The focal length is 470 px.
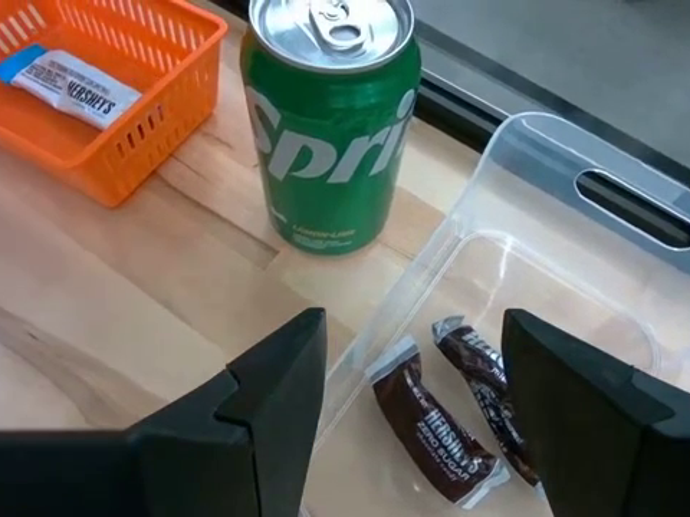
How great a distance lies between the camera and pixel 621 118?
1.436 meters

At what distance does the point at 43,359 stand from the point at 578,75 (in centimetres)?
172.3

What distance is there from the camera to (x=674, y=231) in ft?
0.747

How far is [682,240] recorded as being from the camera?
0.225 meters

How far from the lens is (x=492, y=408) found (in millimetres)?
198

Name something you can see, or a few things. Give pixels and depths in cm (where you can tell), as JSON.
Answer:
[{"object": "blue-and-white bar", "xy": [68, 84], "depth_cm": 27.8}, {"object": "clear basket", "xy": [614, 273]}]

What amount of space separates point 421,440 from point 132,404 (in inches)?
5.03

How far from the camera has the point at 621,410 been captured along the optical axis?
0.061m

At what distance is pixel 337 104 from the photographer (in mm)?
152

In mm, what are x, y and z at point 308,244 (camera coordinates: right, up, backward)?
(-18, 7, -235)

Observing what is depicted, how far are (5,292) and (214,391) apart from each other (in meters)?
0.220

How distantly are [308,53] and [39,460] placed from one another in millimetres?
135

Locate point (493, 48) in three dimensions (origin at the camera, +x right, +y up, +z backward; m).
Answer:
(0.509, 0.719, -1.558)

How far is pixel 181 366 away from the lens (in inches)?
8.75

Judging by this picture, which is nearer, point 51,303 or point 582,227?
point 51,303

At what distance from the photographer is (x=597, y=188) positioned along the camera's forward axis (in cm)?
23.8

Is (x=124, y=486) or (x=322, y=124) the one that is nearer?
(x=124, y=486)

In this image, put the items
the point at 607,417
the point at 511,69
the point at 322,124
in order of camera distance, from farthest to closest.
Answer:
1. the point at 511,69
2. the point at 322,124
3. the point at 607,417
